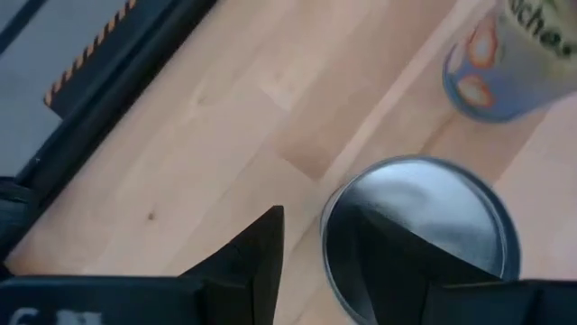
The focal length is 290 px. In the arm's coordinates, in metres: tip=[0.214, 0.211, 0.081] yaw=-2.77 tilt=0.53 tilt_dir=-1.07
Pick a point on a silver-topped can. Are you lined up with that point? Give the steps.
Silver-topped can: at (509, 69)
Spot straight below the gripper: (316, 216)
Gap right in the picture ≈ 0.098 m
Gap up in the picture ≈ 0.072 m
Picture right, in the arm's axes = (cos(yaw), sin(yaw)) = (cos(-2.77), sin(-2.77)) = (-0.932, -0.363)
Picture up, in the arm's axes = (-sin(yaw), cos(yaw)) = (0.363, -0.932)
Move = gap right · picture right + gap up · picture up = 0.098 · (-0.932, -0.363) + 0.072 · (0.363, -0.932) = (-0.065, -0.103) m
Goal = tip + move = (0.214, 0.211) + (-0.065, -0.103) = (0.149, 0.108) m
Distance to move = √((-0.065)² + (-0.103)²) = 0.122 m
Lined up (within 0.02 m)? 0.122 ≥ 0.02, so no
